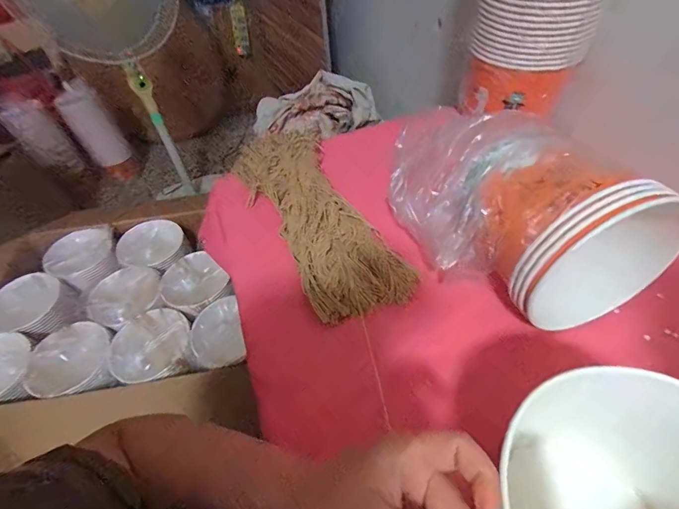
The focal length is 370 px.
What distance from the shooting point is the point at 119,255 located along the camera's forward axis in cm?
96.0

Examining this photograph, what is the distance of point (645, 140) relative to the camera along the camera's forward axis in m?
0.435

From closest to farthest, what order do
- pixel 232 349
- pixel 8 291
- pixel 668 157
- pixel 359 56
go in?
1. pixel 668 157
2. pixel 232 349
3. pixel 8 291
4. pixel 359 56

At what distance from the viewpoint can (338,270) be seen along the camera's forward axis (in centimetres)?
43.1

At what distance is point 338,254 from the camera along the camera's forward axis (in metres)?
0.438

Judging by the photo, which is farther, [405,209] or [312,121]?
[312,121]

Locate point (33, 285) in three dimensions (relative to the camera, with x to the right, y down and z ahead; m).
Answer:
(-0.785, 0.079, 0.944)

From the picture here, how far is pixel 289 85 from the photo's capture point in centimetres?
139.0

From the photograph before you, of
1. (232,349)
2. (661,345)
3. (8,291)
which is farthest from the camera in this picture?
(8,291)

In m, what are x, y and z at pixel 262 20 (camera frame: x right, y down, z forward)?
(-0.241, -0.731, 1.150)

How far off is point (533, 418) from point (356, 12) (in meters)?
1.438

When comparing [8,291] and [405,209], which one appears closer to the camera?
[405,209]

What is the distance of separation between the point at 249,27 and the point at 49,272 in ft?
2.995

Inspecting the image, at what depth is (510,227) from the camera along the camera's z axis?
34.7 centimetres

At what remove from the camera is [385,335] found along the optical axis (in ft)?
1.473

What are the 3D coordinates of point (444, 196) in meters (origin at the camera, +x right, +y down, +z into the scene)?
(0.119, -0.066, 0.419)

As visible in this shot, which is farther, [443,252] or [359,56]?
[359,56]

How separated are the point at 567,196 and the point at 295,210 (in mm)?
314

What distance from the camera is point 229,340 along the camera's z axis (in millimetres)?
760

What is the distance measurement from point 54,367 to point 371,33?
1.455 metres

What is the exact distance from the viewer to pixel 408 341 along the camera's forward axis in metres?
0.452

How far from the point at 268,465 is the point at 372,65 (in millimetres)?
1522

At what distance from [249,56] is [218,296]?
0.830 metres
